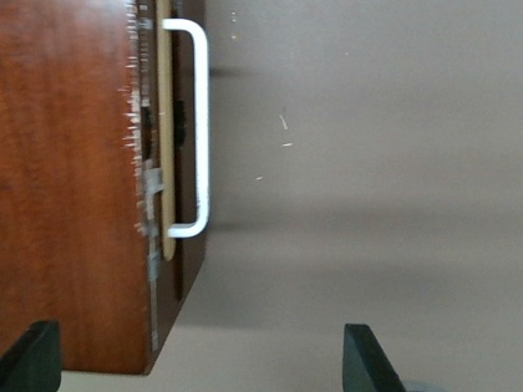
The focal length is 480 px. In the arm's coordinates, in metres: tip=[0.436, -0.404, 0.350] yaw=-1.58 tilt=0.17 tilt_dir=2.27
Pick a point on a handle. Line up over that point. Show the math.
Handle: at (181, 230)
Spot straight below the gripper: (266, 143)
Offset right in the image: about -0.057 m
Offset up in the image: about -0.040 m
Image right, in the arm's axes = (cos(yaw), sin(yaw)) = (cos(-1.58), sin(-1.58)) = (-0.009, -1.000)
Image up, in the arm's axes = (-sin(yaw), cos(yaw)) = (1.000, -0.009)
Move = offset right * image right + offset up * image up = -0.057 * (-0.009, -1.000) + (-0.040) * (1.000, -0.009) = (-0.039, 0.057) m
Target = tip + move = (0.436, -0.404) + (-0.039, 0.057) = (0.397, -0.347) m
Distance to move = sqrt((-0.039)^2 + 0.057^2) = 0.069 m
Lined up before the move (within 0.02 m)? 0.069 >= 0.02, so no
